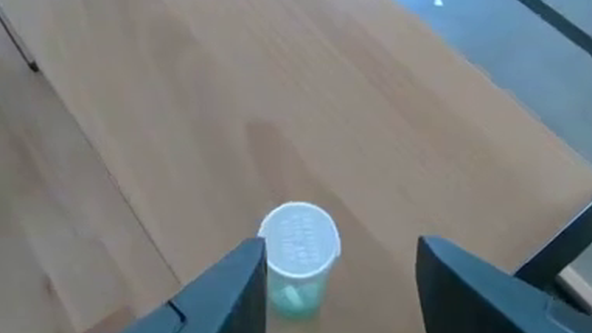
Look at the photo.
What is the projected distance from the fingertips to the white cap near <297, 231> along the approach direction?
Estimated 5.2 centimeters.
How far does the white cap near <297, 231> sit to either side of the jaws?
Maybe 1.2 centimeters to the left.
